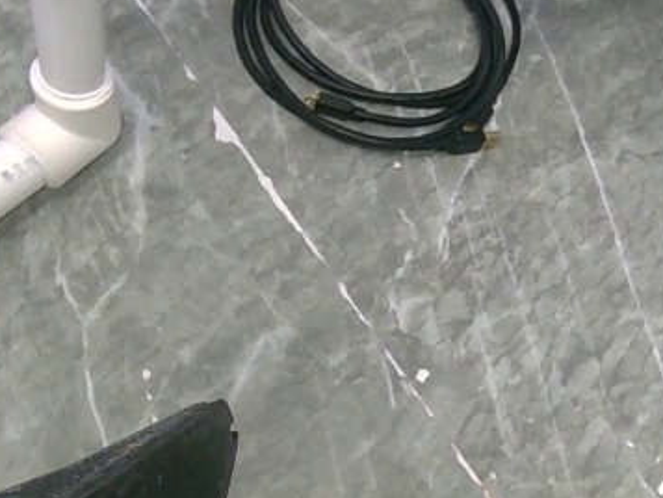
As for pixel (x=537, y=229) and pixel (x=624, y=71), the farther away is pixel (x=624, y=71).
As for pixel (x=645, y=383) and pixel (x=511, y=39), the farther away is pixel (x=511, y=39).
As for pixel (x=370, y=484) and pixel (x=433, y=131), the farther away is pixel (x=433, y=131).
